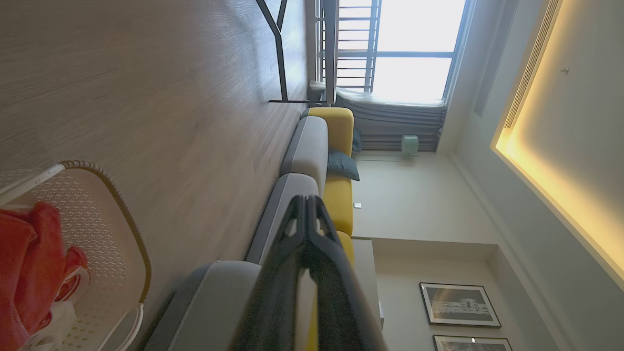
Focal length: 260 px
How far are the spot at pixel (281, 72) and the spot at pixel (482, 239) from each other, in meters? 2.62 metres
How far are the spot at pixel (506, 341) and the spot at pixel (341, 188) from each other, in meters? 2.01 metres
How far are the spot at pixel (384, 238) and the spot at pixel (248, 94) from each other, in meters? 2.02 metres
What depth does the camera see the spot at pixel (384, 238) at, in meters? 2.68 metres
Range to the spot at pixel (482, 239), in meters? 2.67 metres
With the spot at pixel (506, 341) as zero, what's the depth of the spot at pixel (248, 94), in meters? -0.81 metres
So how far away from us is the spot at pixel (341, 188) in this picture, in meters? 2.74 metres
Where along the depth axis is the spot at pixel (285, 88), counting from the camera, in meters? 1.75 metres
